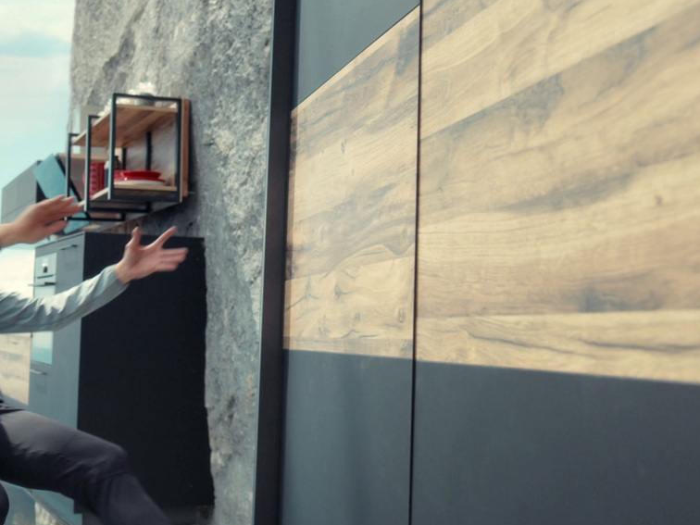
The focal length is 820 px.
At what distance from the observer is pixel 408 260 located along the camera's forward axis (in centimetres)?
148

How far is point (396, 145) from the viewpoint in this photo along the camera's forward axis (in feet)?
5.10

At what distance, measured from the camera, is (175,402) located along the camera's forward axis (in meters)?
2.86

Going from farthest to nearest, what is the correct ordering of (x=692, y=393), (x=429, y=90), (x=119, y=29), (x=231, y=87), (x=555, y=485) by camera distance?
(x=119, y=29)
(x=231, y=87)
(x=429, y=90)
(x=555, y=485)
(x=692, y=393)

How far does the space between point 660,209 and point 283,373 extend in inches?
57.6

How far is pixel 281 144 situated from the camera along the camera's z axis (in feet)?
7.29

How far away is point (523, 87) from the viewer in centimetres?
111

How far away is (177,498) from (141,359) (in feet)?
1.60

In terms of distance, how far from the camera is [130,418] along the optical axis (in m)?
2.80

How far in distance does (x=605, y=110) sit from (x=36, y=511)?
15.3ft

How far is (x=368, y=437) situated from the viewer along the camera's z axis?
5.49ft

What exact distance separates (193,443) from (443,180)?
5.99ft

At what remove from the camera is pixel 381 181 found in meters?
1.62

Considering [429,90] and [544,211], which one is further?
[429,90]

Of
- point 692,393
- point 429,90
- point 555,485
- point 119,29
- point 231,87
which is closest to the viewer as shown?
point 692,393

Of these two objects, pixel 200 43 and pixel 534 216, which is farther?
pixel 200 43

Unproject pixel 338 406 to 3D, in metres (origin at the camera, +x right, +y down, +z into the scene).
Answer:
(-0.03, 0.32, 1.84)

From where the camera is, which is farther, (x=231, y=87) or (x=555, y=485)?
(x=231, y=87)

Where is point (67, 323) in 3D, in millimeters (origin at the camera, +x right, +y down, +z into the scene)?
(-852, 183, 2403)

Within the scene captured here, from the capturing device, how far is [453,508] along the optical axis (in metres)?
1.32

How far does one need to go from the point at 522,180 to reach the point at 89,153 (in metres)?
2.55

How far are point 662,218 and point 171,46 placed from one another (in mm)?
2712

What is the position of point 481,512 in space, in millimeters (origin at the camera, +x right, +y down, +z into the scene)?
(187, 359, 1227)
